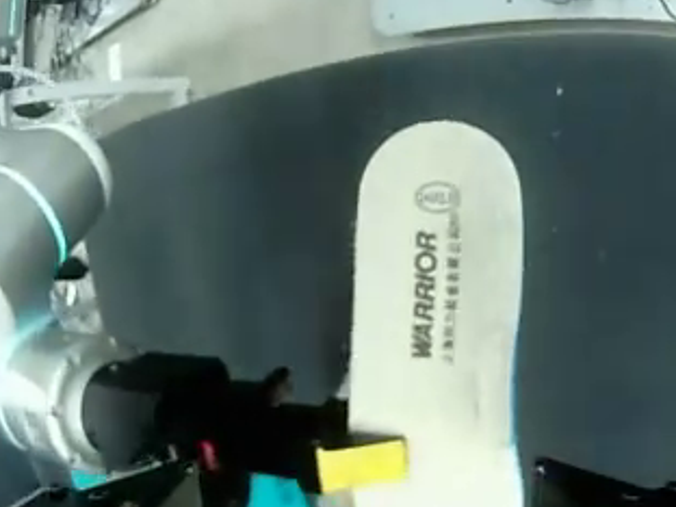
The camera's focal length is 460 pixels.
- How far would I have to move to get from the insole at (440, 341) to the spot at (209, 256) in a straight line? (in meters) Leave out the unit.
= 0.357
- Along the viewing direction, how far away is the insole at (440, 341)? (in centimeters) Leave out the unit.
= 17.7
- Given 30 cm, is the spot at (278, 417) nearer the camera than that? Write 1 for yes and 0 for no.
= 1
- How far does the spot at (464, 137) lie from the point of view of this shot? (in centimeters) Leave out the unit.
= 16.8
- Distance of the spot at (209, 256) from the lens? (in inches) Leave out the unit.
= 19.1
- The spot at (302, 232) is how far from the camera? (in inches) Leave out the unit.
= 15.8
